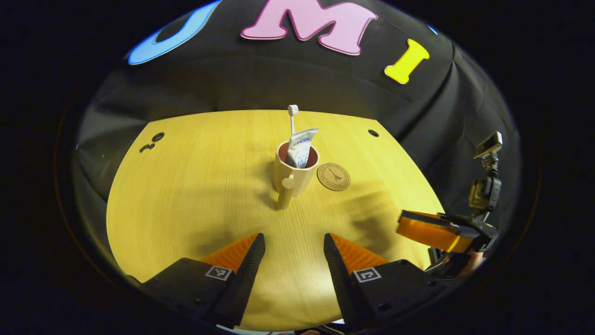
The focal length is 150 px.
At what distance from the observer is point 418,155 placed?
677mm

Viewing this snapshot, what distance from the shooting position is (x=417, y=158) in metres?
0.691

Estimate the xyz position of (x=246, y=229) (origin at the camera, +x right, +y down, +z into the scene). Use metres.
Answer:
(-0.095, 0.122, 0.251)

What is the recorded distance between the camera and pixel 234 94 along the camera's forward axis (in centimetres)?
40.4

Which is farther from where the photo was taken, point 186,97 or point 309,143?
point 186,97

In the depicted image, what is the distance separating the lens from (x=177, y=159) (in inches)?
12.03

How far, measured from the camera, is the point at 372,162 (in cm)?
44.7

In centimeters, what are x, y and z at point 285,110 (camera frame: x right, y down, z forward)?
(-4.2, -27.1, 53.6)

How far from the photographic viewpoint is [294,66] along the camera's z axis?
342mm

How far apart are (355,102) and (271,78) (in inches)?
13.65

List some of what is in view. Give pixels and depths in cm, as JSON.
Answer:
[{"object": "round brown coaster", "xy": [333, 177], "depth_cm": 37.2}, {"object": "beige cup", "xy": [293, 174], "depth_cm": 24.2}, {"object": "white toothbrush", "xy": [292, 112], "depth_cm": 23.5}, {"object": "yellow table", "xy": [195, 186], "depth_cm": 27.8}, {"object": "toothpaste tube", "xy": [301, 146], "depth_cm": 21.8}]

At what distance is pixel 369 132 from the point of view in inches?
22.61

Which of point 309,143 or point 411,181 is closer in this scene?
point 309,143

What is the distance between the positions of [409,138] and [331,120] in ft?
1.811

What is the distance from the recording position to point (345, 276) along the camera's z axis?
7.4cm

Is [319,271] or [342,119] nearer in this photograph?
[319,271]

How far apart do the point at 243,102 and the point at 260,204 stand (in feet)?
1.317

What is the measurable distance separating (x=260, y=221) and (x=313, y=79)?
489mm
